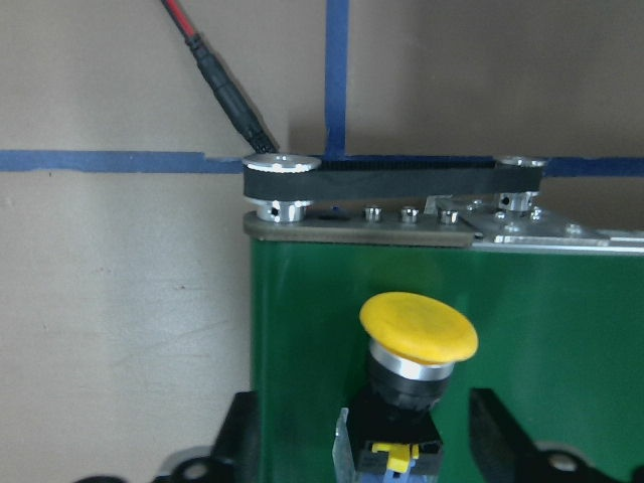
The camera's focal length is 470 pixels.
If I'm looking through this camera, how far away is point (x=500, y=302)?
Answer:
Approximately 0.177 metres.
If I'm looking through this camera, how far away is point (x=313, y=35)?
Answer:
Approximately 0.209 metres.
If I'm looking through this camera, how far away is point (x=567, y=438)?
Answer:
Approximately 0.201 metres.
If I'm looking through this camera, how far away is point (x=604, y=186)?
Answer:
Approximately 0.240 metres.
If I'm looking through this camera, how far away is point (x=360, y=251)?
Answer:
Approximately 0.165 metres.
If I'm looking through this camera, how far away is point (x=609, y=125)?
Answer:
Approximately 0.231 metres.
